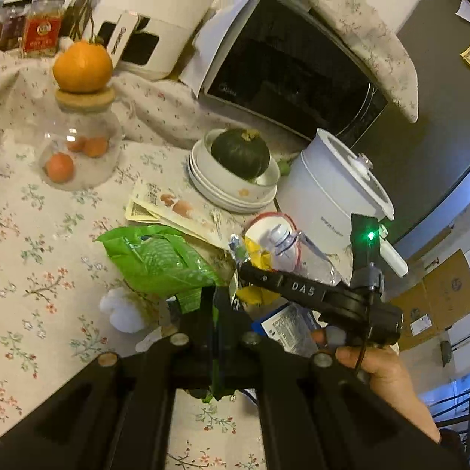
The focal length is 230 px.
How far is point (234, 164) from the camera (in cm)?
34.7
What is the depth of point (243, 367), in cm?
7.2
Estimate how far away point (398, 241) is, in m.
0.537
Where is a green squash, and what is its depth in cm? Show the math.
Location: (240, 149)
Edges: (222, 132), (264, 171)
Span in pixels = √((264 − 222)² + (171 − 132)²) = 57 px
Actual span ≈ 9.3 cm
Depth = focal length × actual span ÷ span in pixels = 230 × 9.3 ÷ 57 = 37.5 cm
